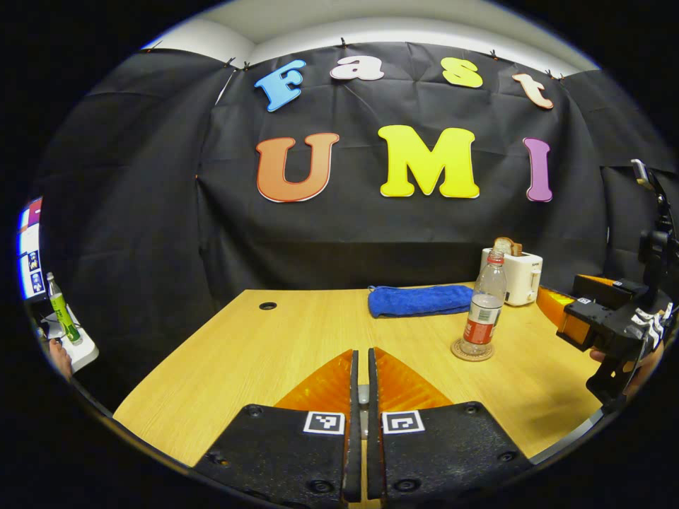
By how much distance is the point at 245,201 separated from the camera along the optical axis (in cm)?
74.0

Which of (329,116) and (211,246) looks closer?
(329,116)

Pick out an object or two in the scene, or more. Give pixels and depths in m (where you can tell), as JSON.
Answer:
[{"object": "blue towel", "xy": [419, 300], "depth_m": 0.559}, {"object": "wooden table", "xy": [254, 353], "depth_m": 0.376}, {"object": "white toaster", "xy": [513, 278], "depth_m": 0.460}, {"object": "round coaster", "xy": [473, 358], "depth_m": 0.314}, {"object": "water bottle", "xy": [482, 302]}]

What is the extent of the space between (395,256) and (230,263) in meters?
0.597

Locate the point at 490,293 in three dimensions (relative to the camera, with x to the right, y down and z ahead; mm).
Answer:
(234, 69, 292)

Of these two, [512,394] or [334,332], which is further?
[334,332]

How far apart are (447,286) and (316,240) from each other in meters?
0.439

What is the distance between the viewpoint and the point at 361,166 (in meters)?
0.683

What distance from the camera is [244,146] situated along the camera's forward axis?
0.729 m

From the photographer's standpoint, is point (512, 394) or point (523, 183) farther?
point (523, 183)

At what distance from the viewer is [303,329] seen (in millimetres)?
485

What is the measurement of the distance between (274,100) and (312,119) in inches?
9.75

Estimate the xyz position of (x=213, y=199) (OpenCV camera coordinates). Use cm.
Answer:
(-48.1, -23.6, 74.2)

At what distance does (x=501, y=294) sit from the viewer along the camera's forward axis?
286 mm

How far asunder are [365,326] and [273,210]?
0.515 m

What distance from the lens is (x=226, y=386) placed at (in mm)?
269

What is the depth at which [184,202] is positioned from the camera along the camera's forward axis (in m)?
0.677

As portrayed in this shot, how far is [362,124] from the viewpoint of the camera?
66.6 cm
